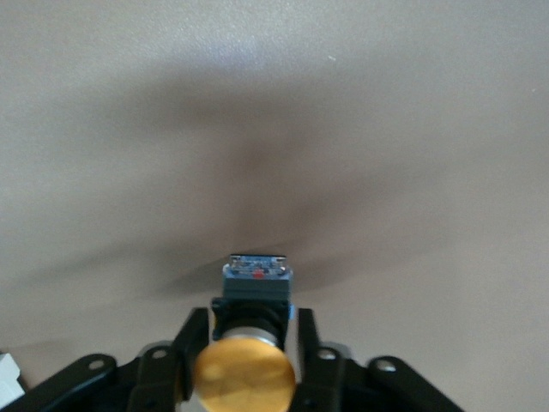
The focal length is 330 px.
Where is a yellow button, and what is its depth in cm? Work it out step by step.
Position in the image: (243, 373)
Opposite edges: (194, 374), (293, 374)
Span in the image = 293 - 194 = 99 px
Real span ≈ 3.7 cm
Distance from the camera = focal length · real span / span in the image = 330 · 3.7 / 99 = 12.3 cm
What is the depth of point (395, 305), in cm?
21.1
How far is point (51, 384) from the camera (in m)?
0.10
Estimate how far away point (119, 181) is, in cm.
16.5
